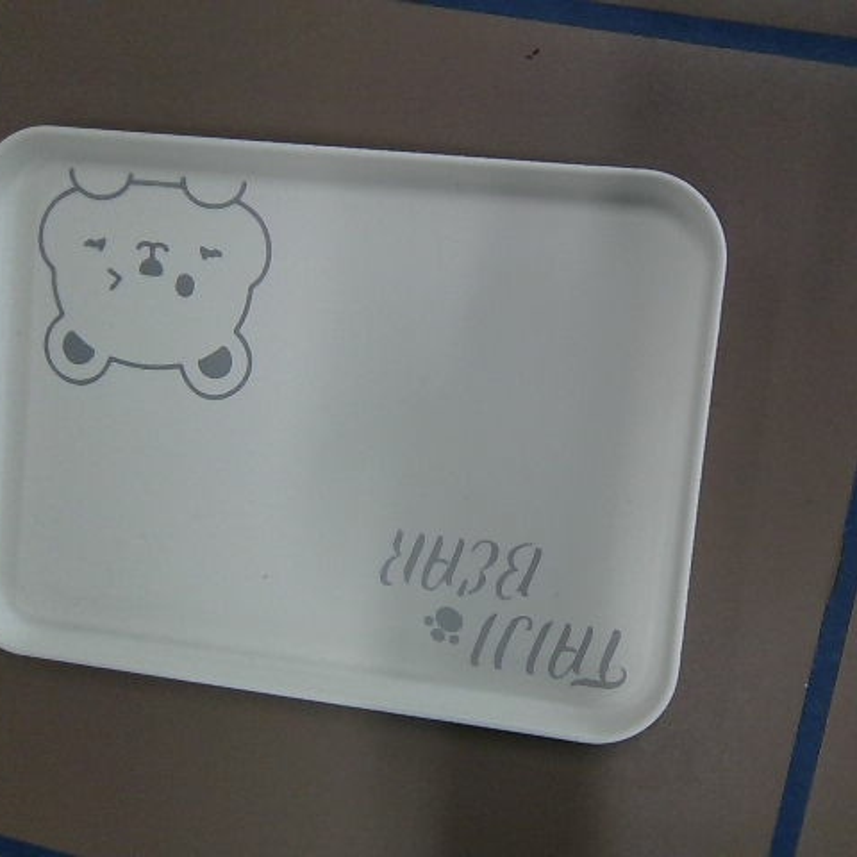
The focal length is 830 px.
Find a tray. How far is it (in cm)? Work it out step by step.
Location: (340, 424)
Opposite edges: (314, 698), (355, 151)
Size in the image = √((355 - 314)² + (698 - 151)²) = 549 px
Real size ≈ 22.3 cm
Depth = focal length · real size / size in the image = 830 · 22.3 / 549 = 33.7 cm
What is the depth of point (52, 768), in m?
0.367
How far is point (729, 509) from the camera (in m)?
0.324
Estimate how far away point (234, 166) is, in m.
0.336
